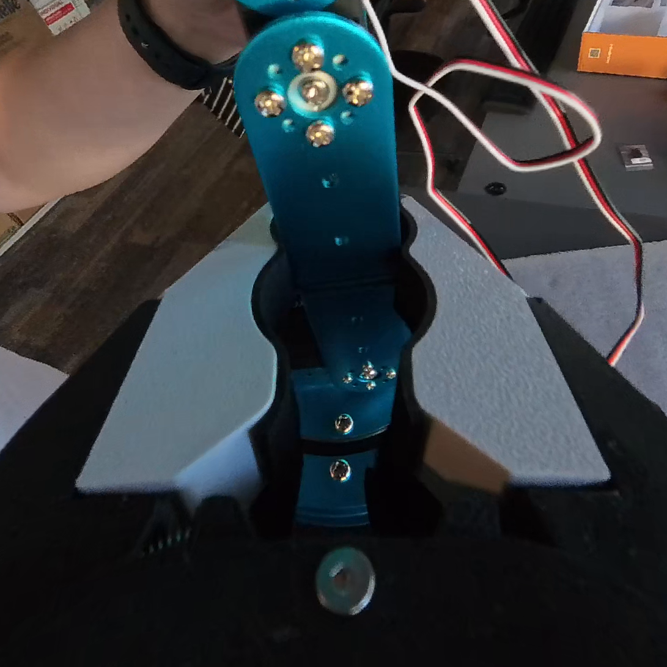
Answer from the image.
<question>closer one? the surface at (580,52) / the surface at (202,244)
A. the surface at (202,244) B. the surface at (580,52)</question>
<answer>B</answer>
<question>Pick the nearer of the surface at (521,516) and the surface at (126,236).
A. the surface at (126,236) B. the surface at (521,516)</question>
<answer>B</answer>
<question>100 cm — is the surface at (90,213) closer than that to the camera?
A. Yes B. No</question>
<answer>B</answer>
